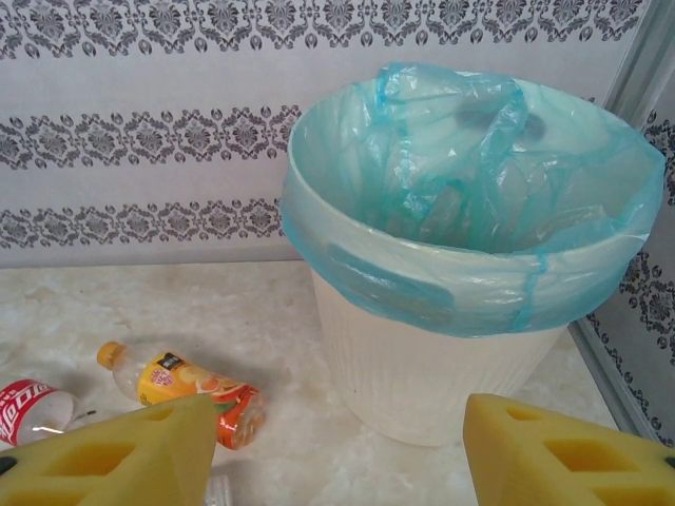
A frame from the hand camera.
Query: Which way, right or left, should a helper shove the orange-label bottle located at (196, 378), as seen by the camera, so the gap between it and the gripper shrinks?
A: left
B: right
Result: B
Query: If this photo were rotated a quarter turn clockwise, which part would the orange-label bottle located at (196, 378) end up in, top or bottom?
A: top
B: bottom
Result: A
